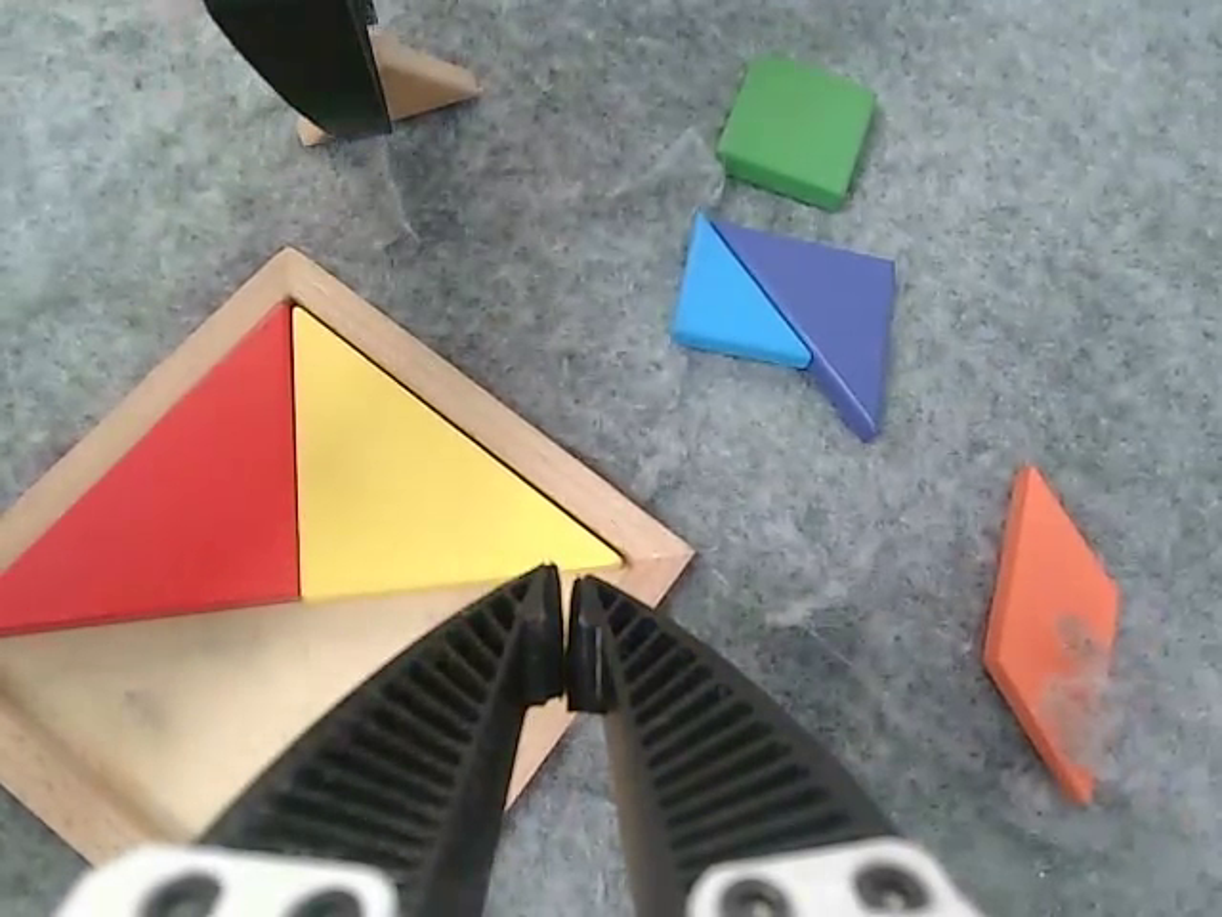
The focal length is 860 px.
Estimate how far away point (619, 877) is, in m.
0.182
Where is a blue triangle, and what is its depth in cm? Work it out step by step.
Position in the image: (736, 308)
Edge pixels: (682, 343), (757, 286)
Span in the image = √((757 − 682)² + (343 − 286)²) = 94 px
Physical span ≈ 2.4 cm
Depth = focal length × physical span ÷ span in the image = 860 × 2.4 ÷ 94 = 22.0 cm
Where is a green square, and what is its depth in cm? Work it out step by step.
Position in the image: (800, 128)
Edge pixels: (733, 108), (859, 152)
Span in the image = √((859 − 733)² + (152 − 108)²) = 133 px
Physical span ≈ 3.6 cm
Depth = focal length × physical span ÷ span in the image = 860 × 3.6 ÷ 133 = 23.3 cm
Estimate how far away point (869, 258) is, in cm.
22.1
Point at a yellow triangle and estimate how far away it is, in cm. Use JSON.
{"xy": [411, 469], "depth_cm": 19.6}
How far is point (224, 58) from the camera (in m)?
0.233
